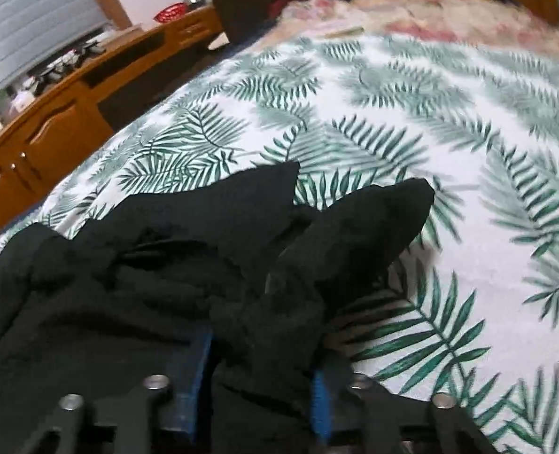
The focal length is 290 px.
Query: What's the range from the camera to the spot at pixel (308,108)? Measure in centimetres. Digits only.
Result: 33.7
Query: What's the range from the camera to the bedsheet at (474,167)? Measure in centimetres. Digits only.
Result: 19.3
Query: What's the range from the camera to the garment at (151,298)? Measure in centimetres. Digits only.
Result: 13.2
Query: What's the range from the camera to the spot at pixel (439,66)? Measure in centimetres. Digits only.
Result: 34.8
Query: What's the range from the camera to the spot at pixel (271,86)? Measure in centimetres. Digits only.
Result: 41.6
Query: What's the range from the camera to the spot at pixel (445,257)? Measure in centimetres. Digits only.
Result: 15.1
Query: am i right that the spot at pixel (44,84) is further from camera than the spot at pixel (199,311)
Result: yes
